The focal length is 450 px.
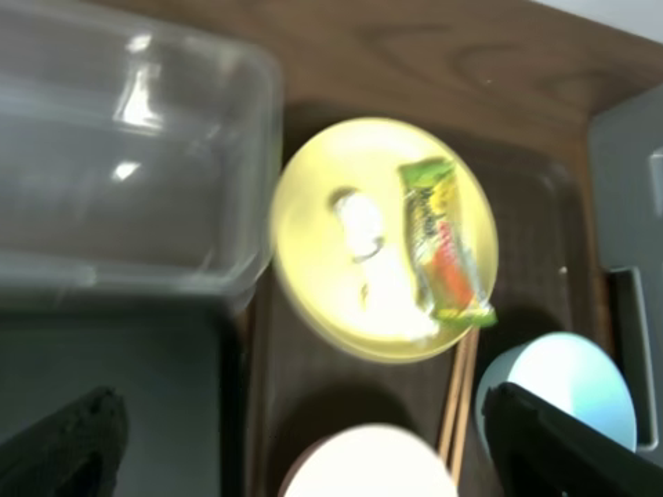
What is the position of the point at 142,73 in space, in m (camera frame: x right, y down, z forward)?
(-0.112, -0.104, 0.259)

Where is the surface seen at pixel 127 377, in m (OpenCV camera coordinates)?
(-0.127, 0.080, 0.270)

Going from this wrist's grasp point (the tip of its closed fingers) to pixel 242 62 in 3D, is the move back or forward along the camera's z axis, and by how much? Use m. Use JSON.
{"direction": "forward", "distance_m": 0.146}

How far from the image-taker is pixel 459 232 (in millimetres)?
360

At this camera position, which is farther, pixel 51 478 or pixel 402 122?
pixel 402 122

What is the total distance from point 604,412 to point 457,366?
0.12 m

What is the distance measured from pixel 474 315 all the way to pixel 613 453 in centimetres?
28.5

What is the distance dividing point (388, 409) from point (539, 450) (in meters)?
0.27

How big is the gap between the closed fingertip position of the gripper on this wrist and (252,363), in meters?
0.21

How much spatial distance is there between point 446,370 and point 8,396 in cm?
29.6

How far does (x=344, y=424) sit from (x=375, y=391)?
33 mm

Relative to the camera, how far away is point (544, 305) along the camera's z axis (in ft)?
1.32

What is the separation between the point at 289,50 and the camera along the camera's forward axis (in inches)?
14.50

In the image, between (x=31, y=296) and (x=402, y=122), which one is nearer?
(x=31, y=296)

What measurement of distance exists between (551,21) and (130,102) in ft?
1.47

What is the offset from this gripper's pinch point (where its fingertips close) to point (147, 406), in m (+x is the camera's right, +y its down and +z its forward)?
(-0.108, 0.064, 0.176)

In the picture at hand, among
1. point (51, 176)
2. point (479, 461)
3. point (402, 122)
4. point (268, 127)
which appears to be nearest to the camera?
point (268, 127)

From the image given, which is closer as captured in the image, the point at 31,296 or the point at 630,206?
the point at 31,296

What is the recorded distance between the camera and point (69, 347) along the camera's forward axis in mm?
262

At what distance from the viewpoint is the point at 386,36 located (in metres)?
0.41

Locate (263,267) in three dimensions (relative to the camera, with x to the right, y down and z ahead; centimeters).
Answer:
(-3.3, 0.9, 21.7)

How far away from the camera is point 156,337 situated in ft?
0.92

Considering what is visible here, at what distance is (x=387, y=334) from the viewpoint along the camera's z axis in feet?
1.10

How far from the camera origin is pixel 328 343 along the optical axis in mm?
323

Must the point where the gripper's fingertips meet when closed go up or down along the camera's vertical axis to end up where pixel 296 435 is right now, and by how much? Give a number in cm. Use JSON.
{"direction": "down", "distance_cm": 9.2}

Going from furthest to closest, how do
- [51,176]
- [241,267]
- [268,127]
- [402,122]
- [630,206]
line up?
[630,206] → [402,122] → [51,176] → [268,127] → [241,267]

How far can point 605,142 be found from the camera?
1.488 ft
